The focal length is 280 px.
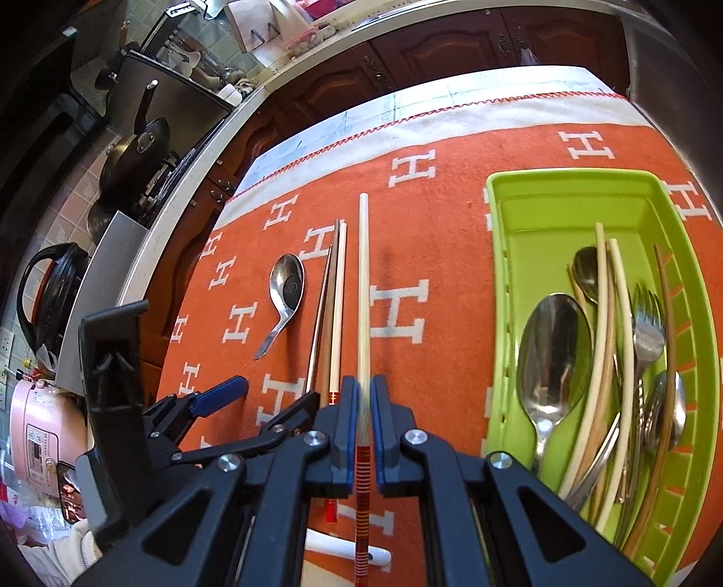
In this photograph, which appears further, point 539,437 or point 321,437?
point 539,437

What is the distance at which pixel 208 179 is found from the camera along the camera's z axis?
1.628 ft

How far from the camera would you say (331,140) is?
35.4 centimetres

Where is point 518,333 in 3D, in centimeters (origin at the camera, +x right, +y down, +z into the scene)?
(8.6, 1.2, 13.4)

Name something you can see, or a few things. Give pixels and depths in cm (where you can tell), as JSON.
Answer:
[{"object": "pale chopstick", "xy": [362, 289], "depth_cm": 14.3}, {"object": "green tray", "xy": [502, 280], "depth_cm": 10.7}, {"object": "pink appliance", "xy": [40, 433]}]

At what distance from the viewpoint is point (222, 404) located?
198 mm

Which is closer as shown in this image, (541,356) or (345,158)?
(541,356)

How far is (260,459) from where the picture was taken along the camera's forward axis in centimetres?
7.2

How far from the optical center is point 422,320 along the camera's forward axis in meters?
0.171

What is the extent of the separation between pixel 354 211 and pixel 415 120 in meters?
0.153

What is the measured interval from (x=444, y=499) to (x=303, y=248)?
0.814ft

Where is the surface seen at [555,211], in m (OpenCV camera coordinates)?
(0.117, -0.061, 0.130)

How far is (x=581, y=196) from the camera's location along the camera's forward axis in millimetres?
113

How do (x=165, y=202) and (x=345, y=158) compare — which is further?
(x=165, y=202)

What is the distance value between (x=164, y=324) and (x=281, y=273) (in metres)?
0.347

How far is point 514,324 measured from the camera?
5.38 inches

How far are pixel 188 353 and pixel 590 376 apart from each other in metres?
0.401

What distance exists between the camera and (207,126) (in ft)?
2.183
